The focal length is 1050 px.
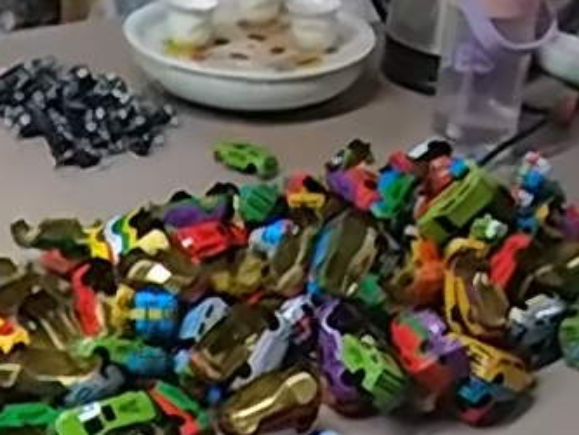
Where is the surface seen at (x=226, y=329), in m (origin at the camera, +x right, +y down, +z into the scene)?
(-0.040, 0.072, 0.666)

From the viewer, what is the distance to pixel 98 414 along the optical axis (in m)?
0.59

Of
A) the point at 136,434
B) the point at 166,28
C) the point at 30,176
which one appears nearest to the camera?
the point at 136,434

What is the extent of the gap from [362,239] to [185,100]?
0.41 meters

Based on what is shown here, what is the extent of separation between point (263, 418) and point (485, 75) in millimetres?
465

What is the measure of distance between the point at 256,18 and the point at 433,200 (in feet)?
1.56

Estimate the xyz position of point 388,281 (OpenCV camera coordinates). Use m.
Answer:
(0.067, 0.043, 0.708)

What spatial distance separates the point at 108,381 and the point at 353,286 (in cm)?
18.2

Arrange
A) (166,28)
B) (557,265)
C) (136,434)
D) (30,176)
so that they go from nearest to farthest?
1. (136,434)
2. (557,265)
3. (30,176)
4. (166,28)

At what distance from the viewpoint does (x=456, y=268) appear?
72.2 centimetres

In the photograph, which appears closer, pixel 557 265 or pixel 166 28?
pixel 557 265

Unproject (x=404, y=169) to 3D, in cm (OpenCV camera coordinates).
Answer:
(8.8, -3.6, 80.2)

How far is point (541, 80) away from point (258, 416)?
655mm

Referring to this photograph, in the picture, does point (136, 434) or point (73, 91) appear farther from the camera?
point (73, 91)

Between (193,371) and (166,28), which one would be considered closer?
(193,371)

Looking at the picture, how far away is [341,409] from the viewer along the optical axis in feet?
2.13

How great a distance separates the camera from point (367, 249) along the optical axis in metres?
0.72

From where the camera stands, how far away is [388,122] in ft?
3.33

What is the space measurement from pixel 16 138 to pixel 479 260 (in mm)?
477

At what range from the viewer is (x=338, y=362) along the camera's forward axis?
651mm

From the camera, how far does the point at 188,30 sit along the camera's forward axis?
3.525ft

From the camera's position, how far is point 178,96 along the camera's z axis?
1.07 meters

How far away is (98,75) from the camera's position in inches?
41.40
